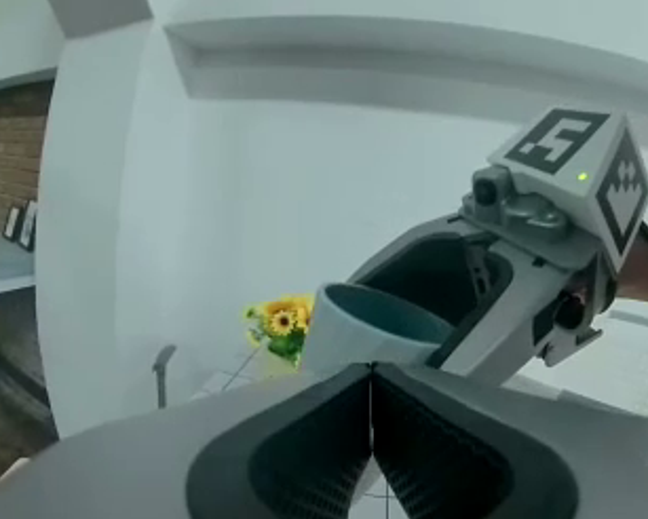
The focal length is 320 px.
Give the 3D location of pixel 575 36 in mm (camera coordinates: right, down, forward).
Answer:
(504, -439, 423)

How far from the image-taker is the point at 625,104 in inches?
20.35

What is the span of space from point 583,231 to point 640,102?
0.825 m

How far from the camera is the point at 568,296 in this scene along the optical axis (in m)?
0.142

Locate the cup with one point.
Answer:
[370,325]

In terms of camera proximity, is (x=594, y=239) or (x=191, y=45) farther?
(x=191, y=45)

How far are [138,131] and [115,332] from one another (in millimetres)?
523

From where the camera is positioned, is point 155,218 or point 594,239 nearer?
point 594,239

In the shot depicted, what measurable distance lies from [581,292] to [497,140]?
634mm

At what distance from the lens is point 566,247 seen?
0.140 m

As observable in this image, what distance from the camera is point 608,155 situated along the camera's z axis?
4.64 inches

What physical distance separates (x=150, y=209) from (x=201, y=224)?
14.5cm

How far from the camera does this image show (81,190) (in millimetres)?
774

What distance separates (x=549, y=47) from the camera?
1.539 ft

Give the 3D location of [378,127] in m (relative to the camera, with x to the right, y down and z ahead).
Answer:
(0.128, -0.317, 0.713)

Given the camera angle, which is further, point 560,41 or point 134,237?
point 134,237

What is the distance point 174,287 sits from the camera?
0.972 metres

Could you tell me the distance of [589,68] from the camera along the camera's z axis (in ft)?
1.610
